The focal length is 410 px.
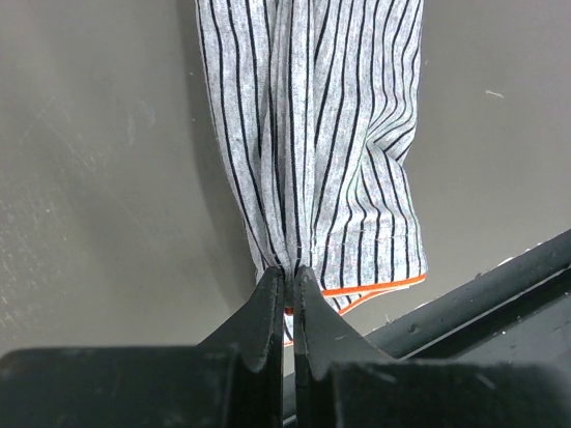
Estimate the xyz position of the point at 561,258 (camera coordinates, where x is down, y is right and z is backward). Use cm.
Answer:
(2.9, 18.0, -26.0)

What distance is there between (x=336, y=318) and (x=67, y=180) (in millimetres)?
114

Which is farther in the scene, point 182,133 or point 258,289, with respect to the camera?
point 182,133

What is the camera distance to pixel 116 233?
0.521ft

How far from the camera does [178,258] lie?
0.551 feet

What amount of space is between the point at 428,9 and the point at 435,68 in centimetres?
2.5

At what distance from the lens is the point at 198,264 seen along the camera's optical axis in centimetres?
17.1

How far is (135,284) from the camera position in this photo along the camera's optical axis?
6.48 inches

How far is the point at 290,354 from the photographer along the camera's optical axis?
0.102 metres

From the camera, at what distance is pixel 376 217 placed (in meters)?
0.164

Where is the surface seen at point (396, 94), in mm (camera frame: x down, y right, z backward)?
(-50, 46, -169)

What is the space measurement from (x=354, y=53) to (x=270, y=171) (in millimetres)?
58

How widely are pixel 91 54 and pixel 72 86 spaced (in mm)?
13

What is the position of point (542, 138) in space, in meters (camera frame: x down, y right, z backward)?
(-0.041, 0.138, -0.216)

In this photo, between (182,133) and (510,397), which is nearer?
(510,397)

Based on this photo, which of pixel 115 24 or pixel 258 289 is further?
pixel 115 24

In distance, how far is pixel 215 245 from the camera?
0.172 metres

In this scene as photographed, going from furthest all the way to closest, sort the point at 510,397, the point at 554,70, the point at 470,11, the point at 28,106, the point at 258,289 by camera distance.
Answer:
1. the point at 554,70
2. the point at 470,11
3. the point at 28,106
4. the point at 258,289
5. the point at 510,397

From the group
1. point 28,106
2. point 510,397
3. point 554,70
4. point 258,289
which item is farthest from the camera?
point 554,70

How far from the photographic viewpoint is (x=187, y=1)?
15.1cm

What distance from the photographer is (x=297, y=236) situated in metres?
0.142

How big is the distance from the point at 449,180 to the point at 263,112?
0.353ft
